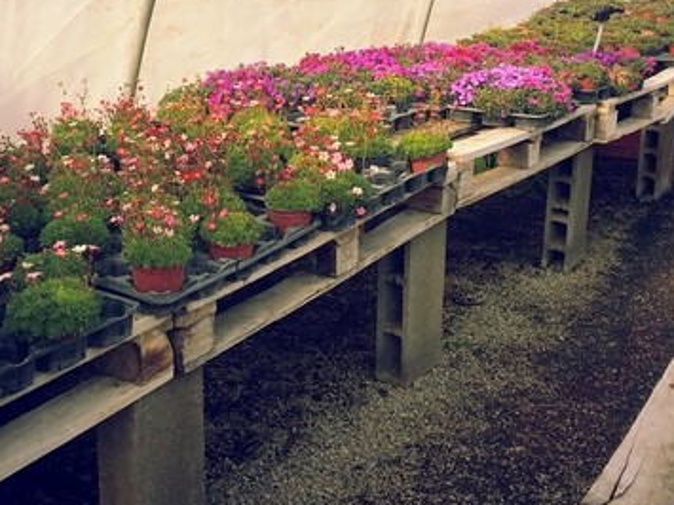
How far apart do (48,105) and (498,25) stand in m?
6.08

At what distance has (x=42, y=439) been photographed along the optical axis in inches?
97.7

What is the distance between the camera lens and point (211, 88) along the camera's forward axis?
15.8 feet

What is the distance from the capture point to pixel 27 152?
3.54m

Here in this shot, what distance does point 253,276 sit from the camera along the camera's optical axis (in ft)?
10.7

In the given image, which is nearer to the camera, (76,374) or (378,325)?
(76,374)

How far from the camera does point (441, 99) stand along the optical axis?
551 cm

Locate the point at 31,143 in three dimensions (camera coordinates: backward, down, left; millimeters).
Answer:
(-3616, -441, 1243)

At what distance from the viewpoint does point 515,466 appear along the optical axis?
408 centimetres

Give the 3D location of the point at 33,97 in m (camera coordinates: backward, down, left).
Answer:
(-4.25, -0.74, 1.45)

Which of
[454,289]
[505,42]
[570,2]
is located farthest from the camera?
[570,2]

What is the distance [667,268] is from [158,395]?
4.55 metres

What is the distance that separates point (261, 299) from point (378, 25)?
417 centimetres

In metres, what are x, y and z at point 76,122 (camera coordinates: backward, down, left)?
(-3.98, -0.58, 1.16)

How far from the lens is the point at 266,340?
5185 mm

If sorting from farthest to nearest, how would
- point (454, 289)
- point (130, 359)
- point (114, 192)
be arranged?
1. point (454, 289)
2. point (114, 192)
3. point (130, 359)

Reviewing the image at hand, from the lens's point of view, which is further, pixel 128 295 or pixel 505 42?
pixel 505 42

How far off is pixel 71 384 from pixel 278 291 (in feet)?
2.96

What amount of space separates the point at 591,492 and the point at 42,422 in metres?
1.45

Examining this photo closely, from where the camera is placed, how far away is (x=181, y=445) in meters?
3.05

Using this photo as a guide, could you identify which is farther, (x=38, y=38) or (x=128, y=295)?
(x=38, y=38)

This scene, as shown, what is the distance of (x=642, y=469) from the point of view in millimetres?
2316

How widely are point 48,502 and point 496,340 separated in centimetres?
267
